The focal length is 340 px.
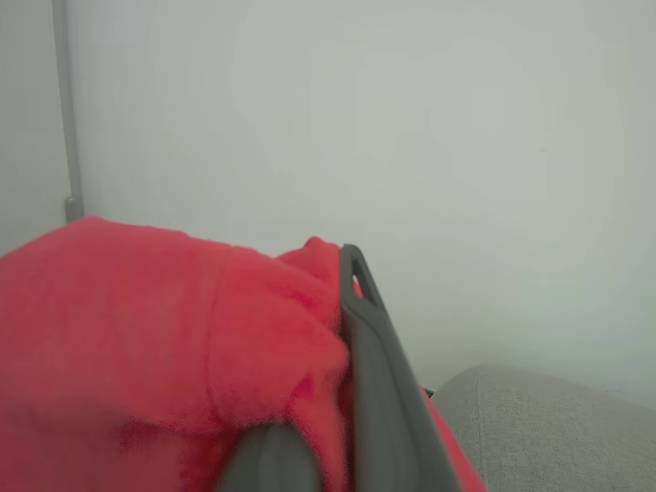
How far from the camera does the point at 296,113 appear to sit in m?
0.626

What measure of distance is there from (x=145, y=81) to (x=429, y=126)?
59.0cm

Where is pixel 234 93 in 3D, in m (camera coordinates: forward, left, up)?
(0.648, 0.180, 0.297)

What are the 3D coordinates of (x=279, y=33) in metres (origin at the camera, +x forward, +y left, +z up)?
(0.583, 0.084, 0.372)

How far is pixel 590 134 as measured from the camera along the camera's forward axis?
1.629 ft

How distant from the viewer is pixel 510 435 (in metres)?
0.356

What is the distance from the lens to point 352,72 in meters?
0.570

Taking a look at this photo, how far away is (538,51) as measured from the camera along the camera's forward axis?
48.1cm

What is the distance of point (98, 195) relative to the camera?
0.849m

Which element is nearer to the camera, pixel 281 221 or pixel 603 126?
pixel 603 126

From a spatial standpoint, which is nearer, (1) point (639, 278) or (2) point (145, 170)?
(1) point (639, 278)

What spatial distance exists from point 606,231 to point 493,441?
1.303 feet

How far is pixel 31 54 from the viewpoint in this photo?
649 millimetres

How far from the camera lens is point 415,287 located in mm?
676

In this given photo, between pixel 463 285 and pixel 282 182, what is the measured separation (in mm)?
406

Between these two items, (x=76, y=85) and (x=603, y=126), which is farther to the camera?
(x=76, y=85)

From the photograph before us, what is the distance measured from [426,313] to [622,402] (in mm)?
326

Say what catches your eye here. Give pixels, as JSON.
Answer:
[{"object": "cloth", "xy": [144, 354]}]
